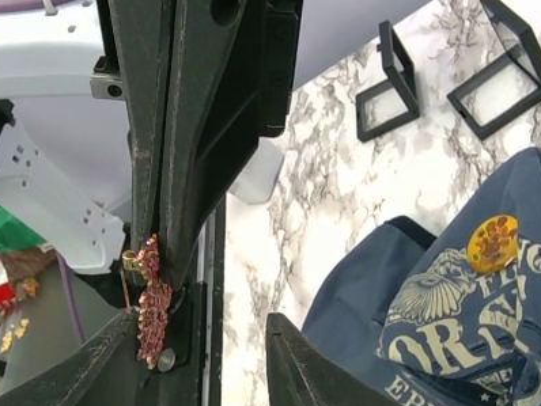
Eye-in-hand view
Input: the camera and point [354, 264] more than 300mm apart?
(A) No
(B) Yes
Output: (B)
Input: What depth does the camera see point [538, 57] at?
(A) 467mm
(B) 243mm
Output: (A)
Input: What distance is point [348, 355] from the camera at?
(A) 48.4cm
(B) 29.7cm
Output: (A)
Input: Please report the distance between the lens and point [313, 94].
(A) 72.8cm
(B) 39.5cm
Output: (A)
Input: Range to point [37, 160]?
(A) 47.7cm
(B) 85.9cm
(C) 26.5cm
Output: (A)
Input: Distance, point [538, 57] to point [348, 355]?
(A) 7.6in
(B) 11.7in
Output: (B)
